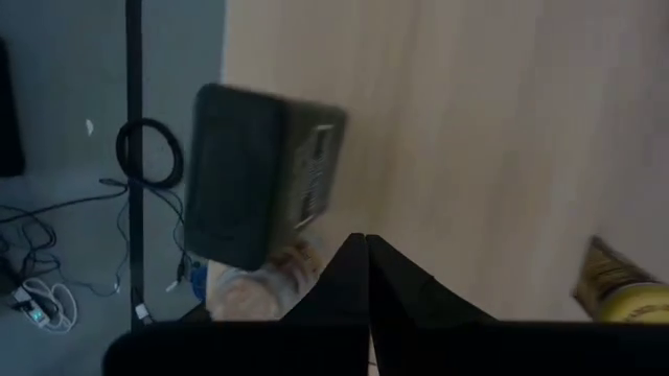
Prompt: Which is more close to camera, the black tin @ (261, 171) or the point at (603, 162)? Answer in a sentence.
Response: Between the black tin @ (261, 171) and the point at (603, 162), the one that comes first in depth is the black tin @ (261, 171).

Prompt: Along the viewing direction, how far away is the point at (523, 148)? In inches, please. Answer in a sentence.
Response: Seen from the camera, the point at (523, 148) lies at a depth of 6.0 in.

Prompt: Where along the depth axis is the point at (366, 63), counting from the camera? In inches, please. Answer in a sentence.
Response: The point at (366, 63) has a depth from the camera of 6.4 in.

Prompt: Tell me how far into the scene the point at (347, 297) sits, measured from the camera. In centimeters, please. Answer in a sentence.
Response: From the lens, the point at (347, 297) is about 6.5 cm away.

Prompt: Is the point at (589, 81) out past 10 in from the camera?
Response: nope

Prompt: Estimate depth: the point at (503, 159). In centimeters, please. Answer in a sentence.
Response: The z-distance from the camera to the point at (503, 159) is 15.4 cm.

